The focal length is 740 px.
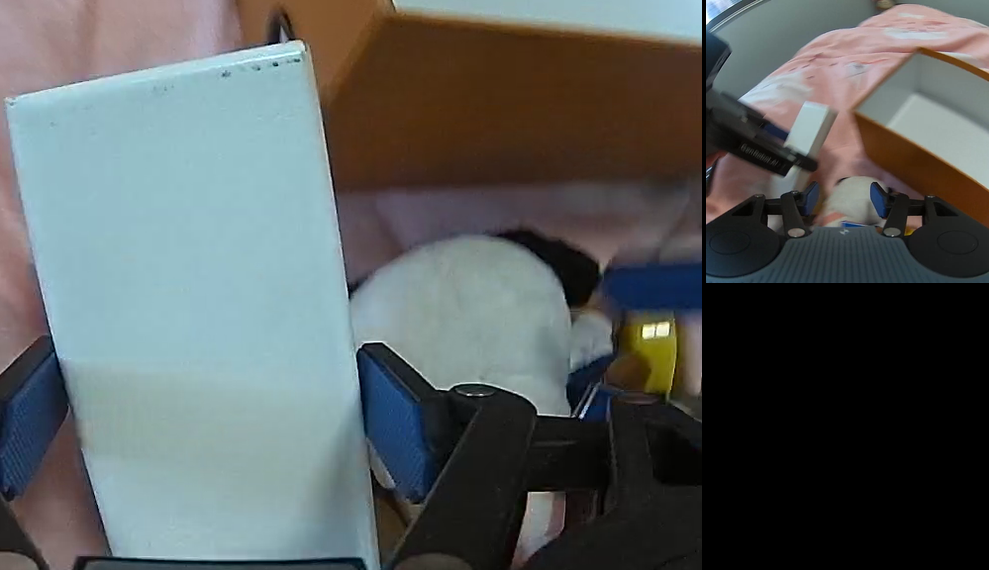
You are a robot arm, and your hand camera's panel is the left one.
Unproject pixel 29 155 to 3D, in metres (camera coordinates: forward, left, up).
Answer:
(0.111, 0.052, 0.020)

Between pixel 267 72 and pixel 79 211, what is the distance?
0.039m

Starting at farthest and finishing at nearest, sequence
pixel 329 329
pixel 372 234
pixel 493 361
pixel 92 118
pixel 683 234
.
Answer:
1. pixel 683 234
2. pixel 372 234
3. pixel 493 361
4. pixel 329 329
5. pixel 92 118

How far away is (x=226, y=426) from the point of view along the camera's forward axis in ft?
0.447

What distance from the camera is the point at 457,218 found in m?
0.298

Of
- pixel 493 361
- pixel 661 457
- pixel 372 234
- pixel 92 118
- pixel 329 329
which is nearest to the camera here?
pixel 661 457

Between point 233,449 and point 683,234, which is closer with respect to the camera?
point 233,449

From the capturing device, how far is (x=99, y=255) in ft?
0.394

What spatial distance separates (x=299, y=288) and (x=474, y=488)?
60 mm

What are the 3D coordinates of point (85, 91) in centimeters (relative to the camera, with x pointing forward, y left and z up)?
(10.9, 4.2, 3.0)

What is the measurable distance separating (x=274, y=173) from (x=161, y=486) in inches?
2.56

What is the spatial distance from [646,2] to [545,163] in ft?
0.548

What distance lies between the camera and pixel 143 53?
0.881 feet

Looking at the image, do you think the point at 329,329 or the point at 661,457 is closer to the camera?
the point at 661,457

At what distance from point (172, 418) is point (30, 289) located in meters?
0.085

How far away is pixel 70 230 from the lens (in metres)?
0.118

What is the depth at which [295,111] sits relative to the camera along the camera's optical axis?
118 millimetres

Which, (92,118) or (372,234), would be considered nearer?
(92,118)

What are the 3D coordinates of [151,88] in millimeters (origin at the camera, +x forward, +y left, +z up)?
(111, 31, 31)

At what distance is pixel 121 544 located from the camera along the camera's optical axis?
0.141 m

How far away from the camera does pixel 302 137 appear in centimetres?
12.0

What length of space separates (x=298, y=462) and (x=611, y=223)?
228 millimetres

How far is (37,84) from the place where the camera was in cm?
23.7
